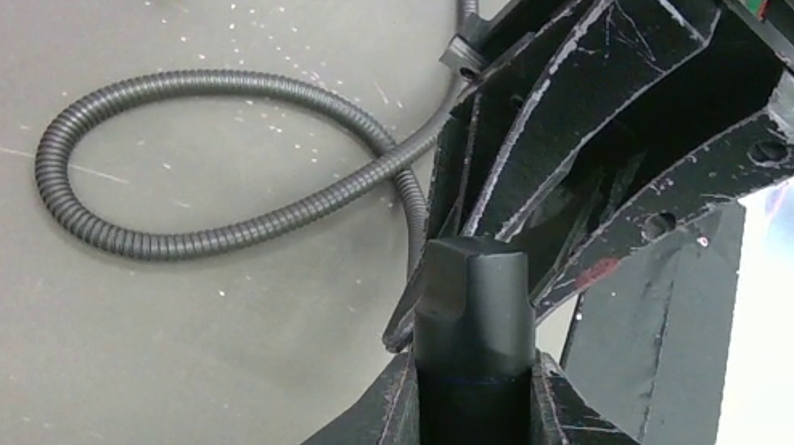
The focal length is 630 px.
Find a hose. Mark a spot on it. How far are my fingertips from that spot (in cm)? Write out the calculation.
Where the fingertips would meet: pixel (476, 369), depth ≈ 14.9 cm
Hose: pixel (155, 87), depth ≈ 35.0 cm
Ahead = object depth - fingertip depth = 35.0 - 14.9 = 20.1 cm
Right of the fingertips ≈ -18.0 cm
Down from the fingertips ≈ -13.2 cm
Total distance = √(ahead² + right² + down²) = √(20.1² + (-18.0)² + (-13.2)²) = 30.0 cm
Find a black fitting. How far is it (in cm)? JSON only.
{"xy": [473, 312], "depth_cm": 11.7}
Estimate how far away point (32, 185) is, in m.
0.310
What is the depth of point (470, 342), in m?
0.119
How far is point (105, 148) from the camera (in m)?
0.330
